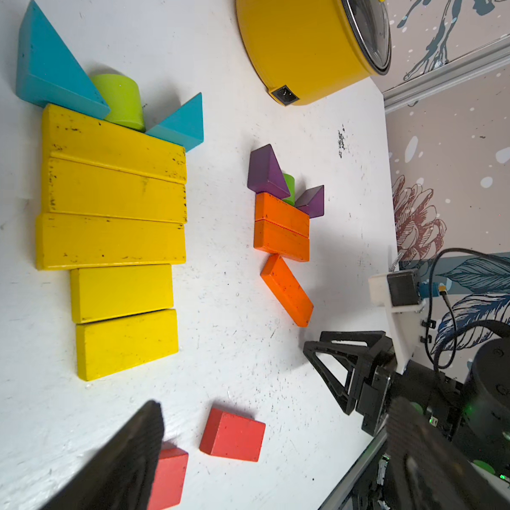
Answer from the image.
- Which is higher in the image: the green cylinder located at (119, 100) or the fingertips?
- The green cylinder located at (119, 100).
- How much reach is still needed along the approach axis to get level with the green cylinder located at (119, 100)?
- 15.3 cm.
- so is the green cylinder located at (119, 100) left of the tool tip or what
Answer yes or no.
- Yes.
